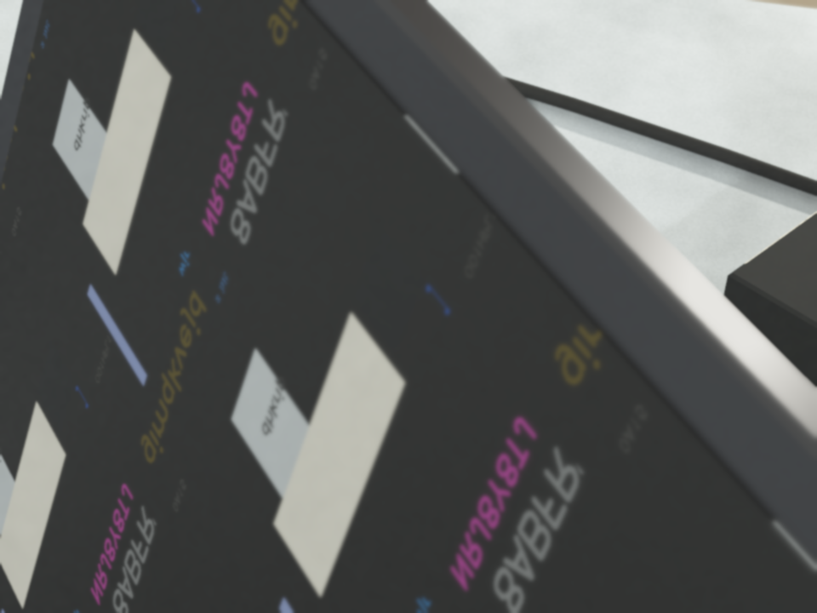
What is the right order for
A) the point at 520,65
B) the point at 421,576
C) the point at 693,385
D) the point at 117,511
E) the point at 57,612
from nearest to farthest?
the point at 693,385, the point at 421,576, the point at 117,511, the point at 57,612, the point at 520,65

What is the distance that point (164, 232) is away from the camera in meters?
0.268

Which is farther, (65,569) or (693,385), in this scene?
(65,569)

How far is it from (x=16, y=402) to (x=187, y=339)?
0.219 feet

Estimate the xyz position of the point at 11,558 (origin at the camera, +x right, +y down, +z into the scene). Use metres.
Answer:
(-0.071, 0.045, 0.322)

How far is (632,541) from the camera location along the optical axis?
0.184 metres

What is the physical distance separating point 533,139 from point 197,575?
97mm

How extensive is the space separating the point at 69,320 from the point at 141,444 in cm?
3.2

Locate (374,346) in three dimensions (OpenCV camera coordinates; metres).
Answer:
(-0.004, 0.005, 0.222)

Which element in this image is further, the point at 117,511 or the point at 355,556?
the point at 117,511

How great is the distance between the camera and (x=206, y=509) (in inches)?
10.25

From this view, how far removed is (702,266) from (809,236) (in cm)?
10.0

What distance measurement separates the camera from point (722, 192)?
55.4 cm

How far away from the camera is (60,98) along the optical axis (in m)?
0.297

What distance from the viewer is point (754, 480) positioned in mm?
170

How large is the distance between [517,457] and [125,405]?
9.9 centimetres

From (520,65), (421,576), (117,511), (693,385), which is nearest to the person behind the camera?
(693,385)

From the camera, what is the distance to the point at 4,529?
1.065 feet

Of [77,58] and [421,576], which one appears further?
[77,58]

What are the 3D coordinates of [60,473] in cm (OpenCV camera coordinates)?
(-5.8, 2.8, 30.3)

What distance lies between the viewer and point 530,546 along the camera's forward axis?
19.8cm

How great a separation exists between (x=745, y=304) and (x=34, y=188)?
0.588ft

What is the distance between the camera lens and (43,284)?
0.306m
